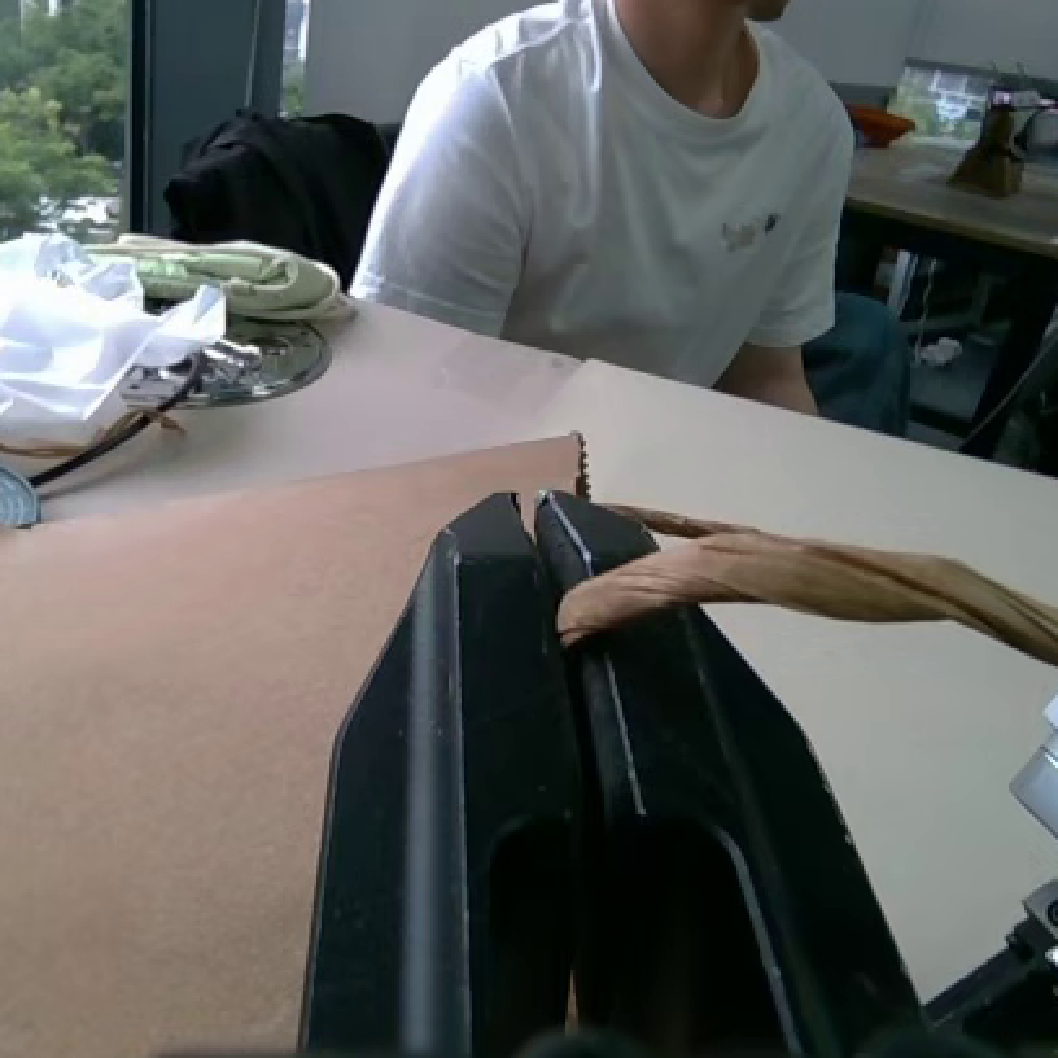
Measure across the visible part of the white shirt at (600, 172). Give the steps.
True size ≈ 39.1 cm
Edges: (408, 116), (836, 242)
Size in pixels = √((836 - 408)² + (242 - 116)²) = 446 px
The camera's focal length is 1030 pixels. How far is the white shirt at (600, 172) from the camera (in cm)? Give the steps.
Depth = focal length × true size / size in pixels = 1030 × 39.1 / 446 = 90.3 cm
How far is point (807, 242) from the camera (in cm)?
89.3
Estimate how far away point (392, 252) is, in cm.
86.2
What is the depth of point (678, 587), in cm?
6.9
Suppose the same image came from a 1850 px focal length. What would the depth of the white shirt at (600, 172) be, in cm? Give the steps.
Depth = focal length × true size / size in pixels = 1850 × 39.1 / 446 = 162.2 cm
